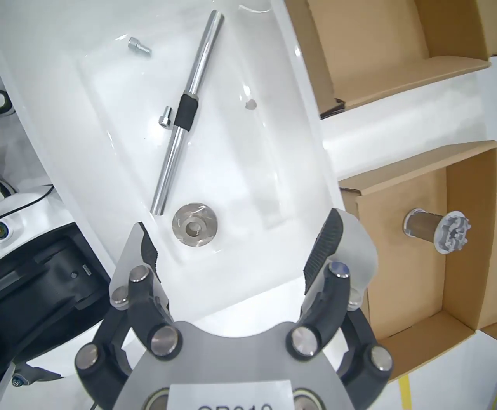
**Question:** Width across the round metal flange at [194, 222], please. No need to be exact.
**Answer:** 55 mm

